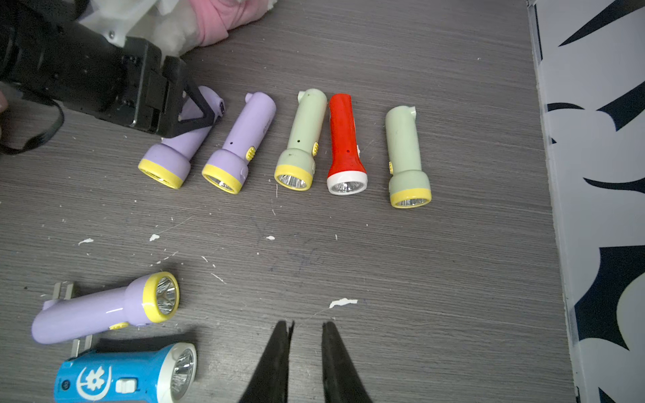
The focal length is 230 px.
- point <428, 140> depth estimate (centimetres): 31.3
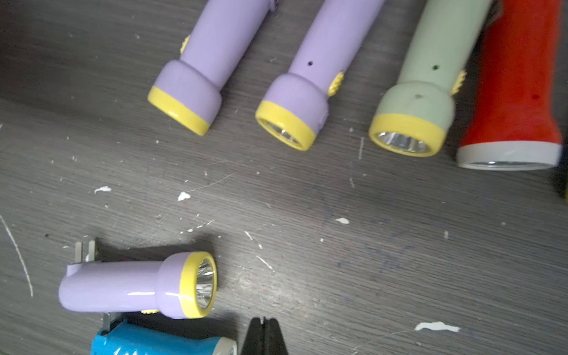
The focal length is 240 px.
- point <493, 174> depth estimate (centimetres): 19.1
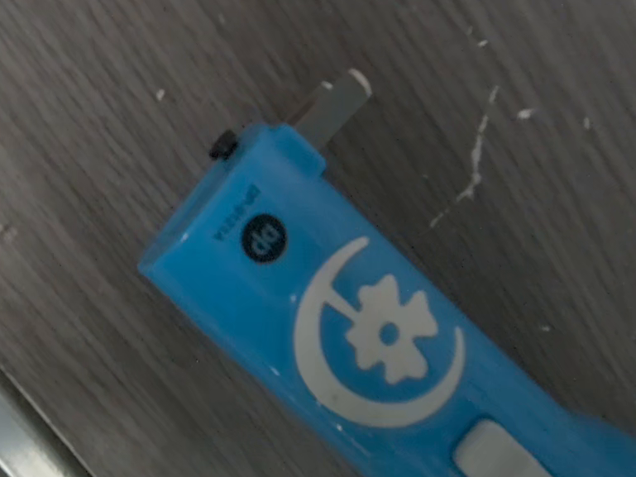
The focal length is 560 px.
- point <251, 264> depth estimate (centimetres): 9.2
